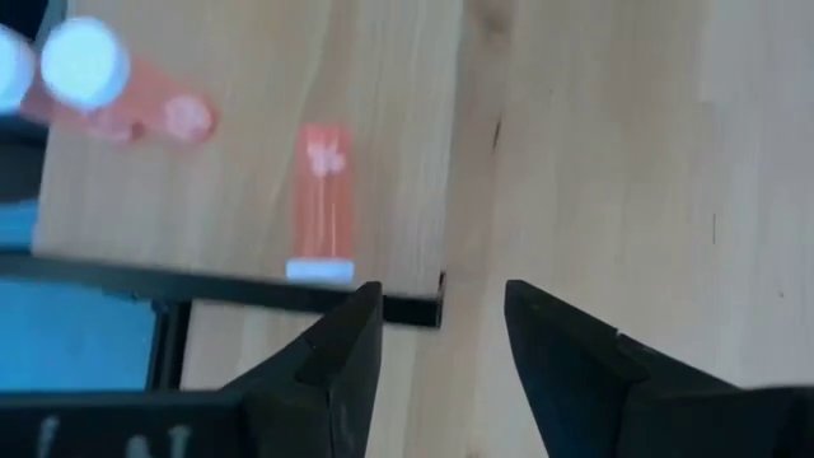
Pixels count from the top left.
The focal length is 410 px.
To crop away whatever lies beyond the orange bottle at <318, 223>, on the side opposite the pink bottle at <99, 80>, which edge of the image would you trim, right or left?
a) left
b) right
b
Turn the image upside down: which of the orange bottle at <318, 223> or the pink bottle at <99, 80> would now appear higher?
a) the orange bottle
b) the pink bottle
a
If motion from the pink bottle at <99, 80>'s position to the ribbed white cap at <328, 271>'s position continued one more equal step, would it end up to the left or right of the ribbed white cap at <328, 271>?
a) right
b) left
a
